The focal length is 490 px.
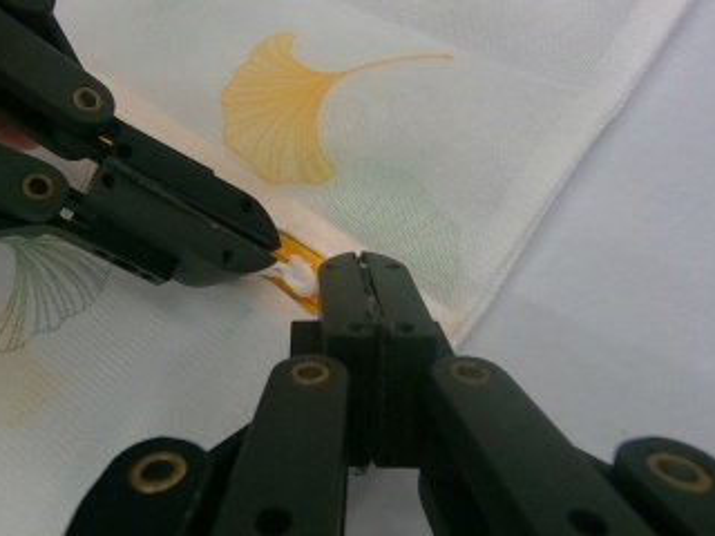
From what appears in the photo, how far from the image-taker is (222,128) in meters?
0.135

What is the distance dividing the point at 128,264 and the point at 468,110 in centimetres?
9.0

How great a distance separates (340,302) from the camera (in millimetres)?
80

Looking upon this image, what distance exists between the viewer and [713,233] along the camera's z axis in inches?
4.32

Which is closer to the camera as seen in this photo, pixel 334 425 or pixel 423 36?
pixel 334 425

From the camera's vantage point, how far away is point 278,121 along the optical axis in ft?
0.436

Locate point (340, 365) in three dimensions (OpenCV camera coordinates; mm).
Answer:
(-2, 14, 68)

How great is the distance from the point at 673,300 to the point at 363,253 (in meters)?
0.066

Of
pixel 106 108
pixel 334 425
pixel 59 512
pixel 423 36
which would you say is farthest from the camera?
pixel 423 36

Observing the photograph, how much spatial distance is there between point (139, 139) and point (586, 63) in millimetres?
109

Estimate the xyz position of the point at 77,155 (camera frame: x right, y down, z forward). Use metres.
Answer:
(-0.057, -0.023, 0.094)

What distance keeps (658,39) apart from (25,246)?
178 mm

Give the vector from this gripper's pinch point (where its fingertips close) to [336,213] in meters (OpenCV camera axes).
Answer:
(-0.005, -0.020, 0.009)

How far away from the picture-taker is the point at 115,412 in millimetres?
115

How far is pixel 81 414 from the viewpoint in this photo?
11.7cm

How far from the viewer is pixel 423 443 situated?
73 millimetres

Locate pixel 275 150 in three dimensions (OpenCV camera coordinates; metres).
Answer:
(-0.022, -0.032, 0.130)

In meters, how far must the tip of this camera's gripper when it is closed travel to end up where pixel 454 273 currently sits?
0.023

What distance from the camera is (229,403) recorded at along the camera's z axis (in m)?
0.112

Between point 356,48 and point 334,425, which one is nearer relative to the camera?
point 334,425

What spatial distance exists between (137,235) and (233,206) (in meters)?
0.021

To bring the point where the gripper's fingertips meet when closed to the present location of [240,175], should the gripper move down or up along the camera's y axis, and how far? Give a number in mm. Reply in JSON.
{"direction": "up", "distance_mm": 31}

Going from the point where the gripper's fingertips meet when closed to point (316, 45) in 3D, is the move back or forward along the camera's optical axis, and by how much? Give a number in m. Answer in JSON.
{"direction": "forward", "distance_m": 0.027}

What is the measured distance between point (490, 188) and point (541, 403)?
5.0 centimetres

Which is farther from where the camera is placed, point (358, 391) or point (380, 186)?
point (380, 186)

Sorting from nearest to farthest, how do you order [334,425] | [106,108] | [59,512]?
1. [334,425]
2. [106,108]
3. [59,512]

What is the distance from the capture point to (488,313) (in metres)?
0.111
